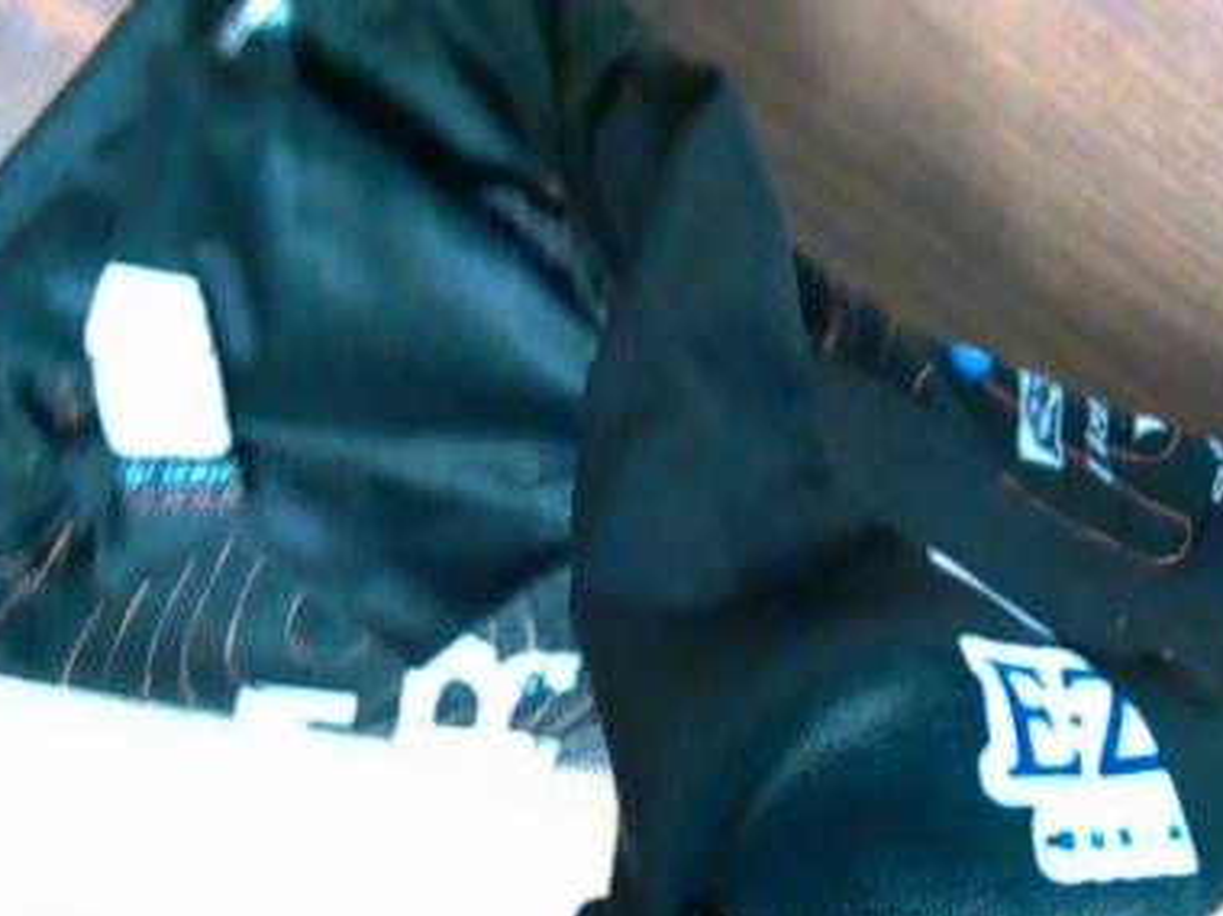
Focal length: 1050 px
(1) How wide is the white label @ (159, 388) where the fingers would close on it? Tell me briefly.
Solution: Around 2.8 cm, I'd say.
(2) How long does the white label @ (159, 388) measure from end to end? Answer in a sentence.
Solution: It's about 4.4 cm long.
